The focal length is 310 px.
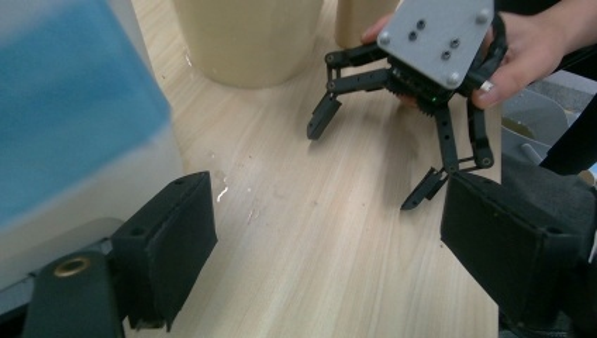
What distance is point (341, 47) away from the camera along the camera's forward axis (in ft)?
1.143

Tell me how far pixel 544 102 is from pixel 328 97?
962 mm

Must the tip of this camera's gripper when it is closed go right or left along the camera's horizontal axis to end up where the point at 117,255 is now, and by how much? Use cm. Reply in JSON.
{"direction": "left", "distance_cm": 4.7}

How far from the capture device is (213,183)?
24.2cm

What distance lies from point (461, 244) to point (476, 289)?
0.175 metres

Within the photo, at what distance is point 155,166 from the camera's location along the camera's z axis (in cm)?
16.9

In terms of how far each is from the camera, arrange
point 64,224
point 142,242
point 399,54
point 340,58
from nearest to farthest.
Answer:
point 142,242 < point 64,224 < point 399,54 < point 340,58

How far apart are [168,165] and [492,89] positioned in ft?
0.696

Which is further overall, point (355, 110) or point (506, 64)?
point (355, 110)

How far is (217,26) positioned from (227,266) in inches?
7.28

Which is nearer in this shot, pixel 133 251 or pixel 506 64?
pixel 133 251

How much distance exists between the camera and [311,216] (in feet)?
0.780

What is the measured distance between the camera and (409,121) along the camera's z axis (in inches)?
11.87

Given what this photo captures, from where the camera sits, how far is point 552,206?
319 mm

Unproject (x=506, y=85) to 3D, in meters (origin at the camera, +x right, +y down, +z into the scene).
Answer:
(0.139, -0.057, 0.204)

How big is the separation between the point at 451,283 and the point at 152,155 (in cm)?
21.9

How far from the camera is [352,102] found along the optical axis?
12.03 inches

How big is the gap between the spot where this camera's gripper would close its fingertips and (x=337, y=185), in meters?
0.143

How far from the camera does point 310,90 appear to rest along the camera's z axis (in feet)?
1.008

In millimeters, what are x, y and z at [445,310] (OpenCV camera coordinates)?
(103, 99, 213)

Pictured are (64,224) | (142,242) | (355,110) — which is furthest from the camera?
(355,110)

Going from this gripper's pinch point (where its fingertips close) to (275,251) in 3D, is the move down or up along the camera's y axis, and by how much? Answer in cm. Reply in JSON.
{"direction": "down", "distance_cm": 5.2}

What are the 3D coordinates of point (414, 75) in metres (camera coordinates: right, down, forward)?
(0.079, -0.064, 0.208)

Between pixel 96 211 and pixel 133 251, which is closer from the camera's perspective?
pixel 133 251

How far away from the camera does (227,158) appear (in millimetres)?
255

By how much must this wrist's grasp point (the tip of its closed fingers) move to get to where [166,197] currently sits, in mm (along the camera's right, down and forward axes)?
(-43, 0, -36)

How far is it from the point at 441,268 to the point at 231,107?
221 mm
